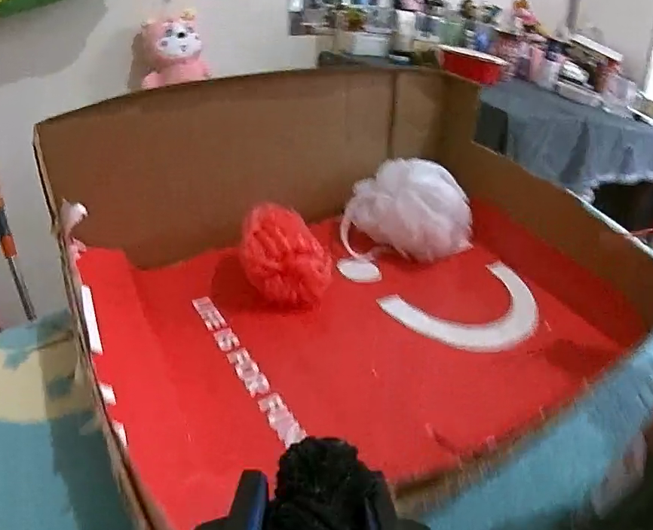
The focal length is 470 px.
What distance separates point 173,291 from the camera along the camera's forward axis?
12.56 inches

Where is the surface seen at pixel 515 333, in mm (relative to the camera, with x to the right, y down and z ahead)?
(132, 43, 301)

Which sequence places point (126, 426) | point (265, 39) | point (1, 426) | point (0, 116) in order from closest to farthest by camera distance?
point (126, 426) → point (1, 426) → point (0, 116) → point (265, 39)

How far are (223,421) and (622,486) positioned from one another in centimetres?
19.3

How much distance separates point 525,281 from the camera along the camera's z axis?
0.36 meters

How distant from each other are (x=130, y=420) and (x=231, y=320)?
114 millimetres

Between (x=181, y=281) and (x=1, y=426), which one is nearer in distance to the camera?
(x=1, y=426)

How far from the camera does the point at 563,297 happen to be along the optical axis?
0.34 meters

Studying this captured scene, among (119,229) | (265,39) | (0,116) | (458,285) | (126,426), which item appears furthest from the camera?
(265,39)

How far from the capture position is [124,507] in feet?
0.59

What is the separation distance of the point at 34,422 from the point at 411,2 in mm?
1408

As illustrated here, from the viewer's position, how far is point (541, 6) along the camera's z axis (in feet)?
5.01

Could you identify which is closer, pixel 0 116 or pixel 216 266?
pixel 216 266

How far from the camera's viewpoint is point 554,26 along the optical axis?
5.287 ft

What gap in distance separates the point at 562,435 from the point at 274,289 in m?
0.20

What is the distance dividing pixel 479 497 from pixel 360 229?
23.0 cm

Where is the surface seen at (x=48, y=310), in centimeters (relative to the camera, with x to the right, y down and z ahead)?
(-80.3, 9.6, 116.9)

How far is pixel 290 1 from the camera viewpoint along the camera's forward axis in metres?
1.12

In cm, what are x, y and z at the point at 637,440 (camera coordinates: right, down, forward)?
(12.7, 6.2, 14.6)

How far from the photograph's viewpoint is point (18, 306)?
42.72 inches

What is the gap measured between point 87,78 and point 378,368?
3.466 ft

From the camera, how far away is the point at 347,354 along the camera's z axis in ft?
0.89

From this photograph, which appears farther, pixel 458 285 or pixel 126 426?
pixel 458 285
